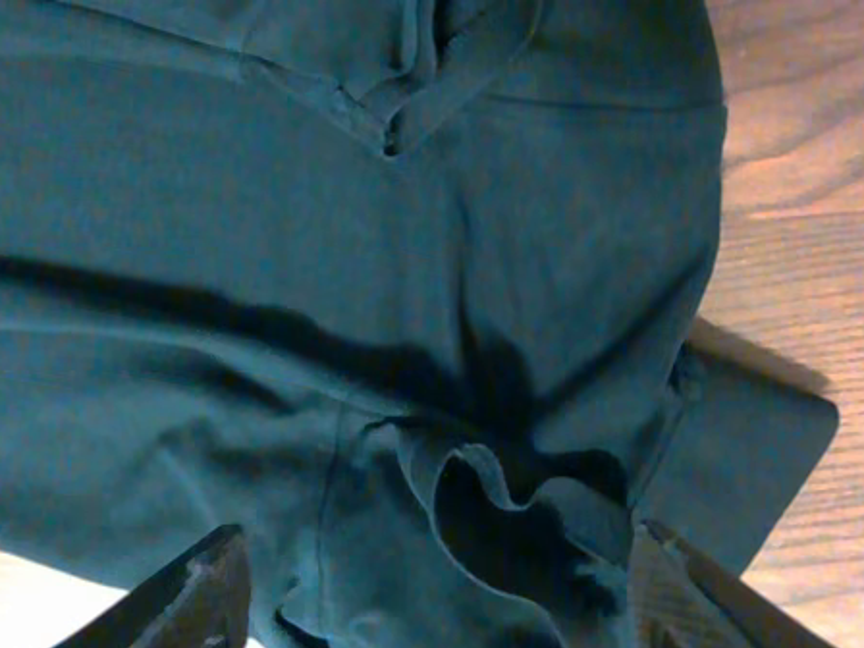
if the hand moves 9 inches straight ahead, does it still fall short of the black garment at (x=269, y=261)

nope

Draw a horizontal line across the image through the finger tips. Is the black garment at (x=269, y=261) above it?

yep

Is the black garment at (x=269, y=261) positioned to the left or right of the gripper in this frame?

left

